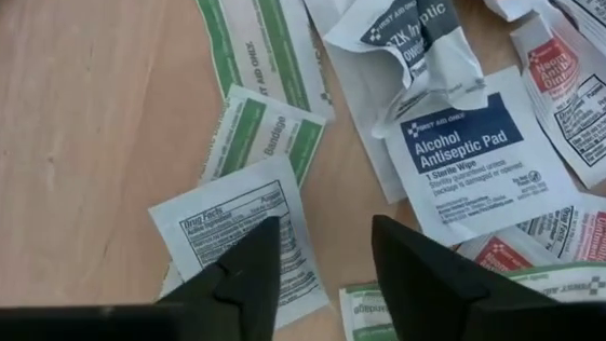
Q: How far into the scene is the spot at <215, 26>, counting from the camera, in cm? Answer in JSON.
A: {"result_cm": 11.5}
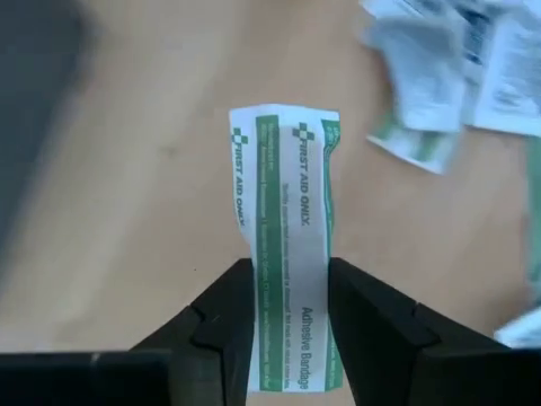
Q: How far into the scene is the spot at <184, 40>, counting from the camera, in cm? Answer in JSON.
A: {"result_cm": 16.6}
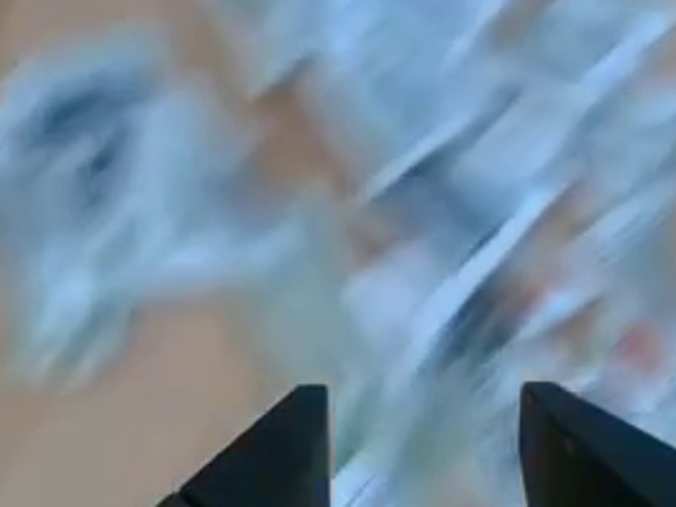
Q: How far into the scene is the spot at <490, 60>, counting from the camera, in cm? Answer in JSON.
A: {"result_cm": 29.0}
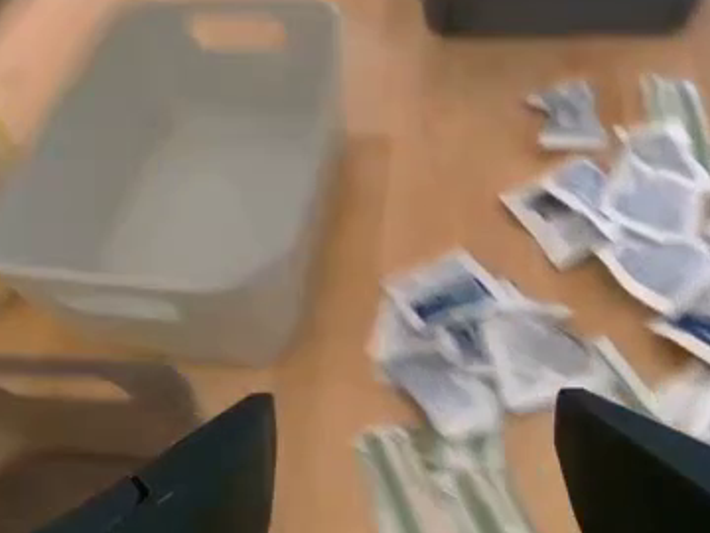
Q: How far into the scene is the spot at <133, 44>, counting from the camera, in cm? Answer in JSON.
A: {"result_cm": 37.9}
